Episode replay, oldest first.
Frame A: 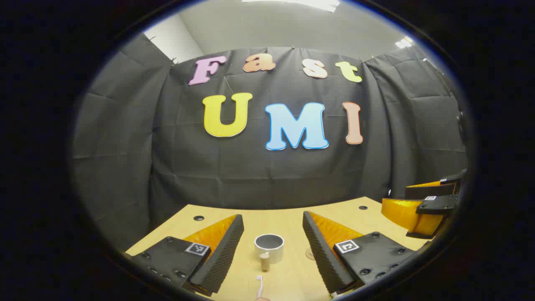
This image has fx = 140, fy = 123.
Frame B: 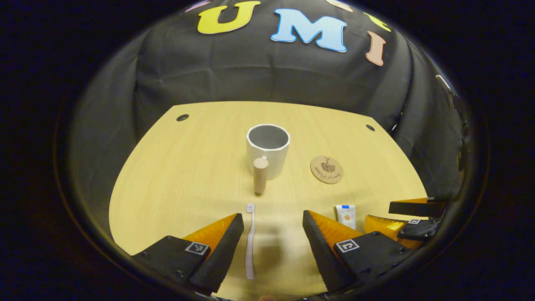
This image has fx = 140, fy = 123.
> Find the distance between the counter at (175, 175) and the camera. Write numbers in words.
eleven inches
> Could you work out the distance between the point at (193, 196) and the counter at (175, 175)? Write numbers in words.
four inches
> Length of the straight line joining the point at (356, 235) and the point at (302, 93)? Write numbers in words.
twenty-seven inches
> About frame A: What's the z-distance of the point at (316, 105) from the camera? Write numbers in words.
twenty-eight inches
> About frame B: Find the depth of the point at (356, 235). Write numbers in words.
three inches
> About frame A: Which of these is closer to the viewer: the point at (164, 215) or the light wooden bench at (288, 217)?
the light wooden bench at (288, 217)
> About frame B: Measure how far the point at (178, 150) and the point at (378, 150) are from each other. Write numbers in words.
twenty-nine inches
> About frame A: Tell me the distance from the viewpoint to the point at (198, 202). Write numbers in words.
twenty-nine inches
